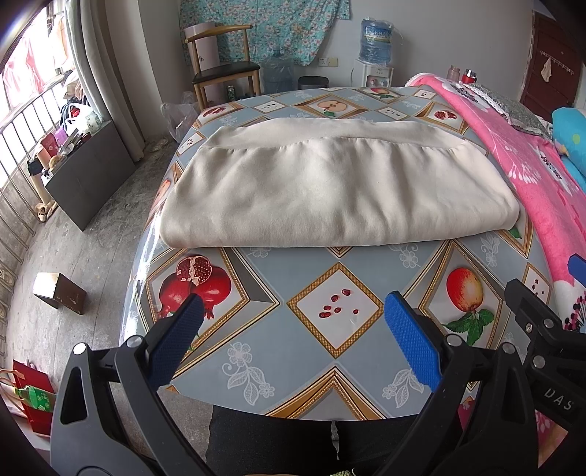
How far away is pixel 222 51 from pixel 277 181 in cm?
186.4

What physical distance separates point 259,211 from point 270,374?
0.154m

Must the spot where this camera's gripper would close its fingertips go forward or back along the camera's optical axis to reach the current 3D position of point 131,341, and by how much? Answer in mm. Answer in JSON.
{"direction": "back", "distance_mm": 69}

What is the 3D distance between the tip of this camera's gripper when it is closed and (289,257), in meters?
0.098

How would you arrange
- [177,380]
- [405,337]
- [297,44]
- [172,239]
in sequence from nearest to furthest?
[405,337], [177,380], [172,239], [297,44]

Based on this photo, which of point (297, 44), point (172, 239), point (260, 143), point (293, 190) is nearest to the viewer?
point (172, 239)

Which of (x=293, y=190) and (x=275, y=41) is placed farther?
(x=275, y=41)

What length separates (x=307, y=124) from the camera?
326 mm

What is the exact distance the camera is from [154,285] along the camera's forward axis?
21.2cm

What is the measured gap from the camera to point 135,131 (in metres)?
1.193

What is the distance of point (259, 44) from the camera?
1343 mm

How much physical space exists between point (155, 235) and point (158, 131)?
158.6 cm

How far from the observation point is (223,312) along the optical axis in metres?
0.195

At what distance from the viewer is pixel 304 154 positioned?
0.284 m

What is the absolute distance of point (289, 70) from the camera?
1435 millimetres

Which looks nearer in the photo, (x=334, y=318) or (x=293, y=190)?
(x=334, y=318)

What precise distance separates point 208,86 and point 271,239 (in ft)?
5.782

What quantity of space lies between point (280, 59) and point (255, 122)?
1.419m

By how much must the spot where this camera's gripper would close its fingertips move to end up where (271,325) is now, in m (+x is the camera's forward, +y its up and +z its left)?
(0.056, -0.046, 0.020)

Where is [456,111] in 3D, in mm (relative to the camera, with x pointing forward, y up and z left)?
(422, 328, -435)

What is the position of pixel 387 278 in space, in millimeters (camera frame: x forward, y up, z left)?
(209, -45, -93)

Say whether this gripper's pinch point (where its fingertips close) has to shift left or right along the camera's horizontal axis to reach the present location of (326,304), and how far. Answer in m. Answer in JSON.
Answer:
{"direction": "right", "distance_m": 0.030}

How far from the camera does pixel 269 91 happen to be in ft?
5.137

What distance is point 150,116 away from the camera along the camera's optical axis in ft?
4.095

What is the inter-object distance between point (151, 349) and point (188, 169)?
27.6cm

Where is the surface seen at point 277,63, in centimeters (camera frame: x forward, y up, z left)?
(135.9, 128.7, 12.5)
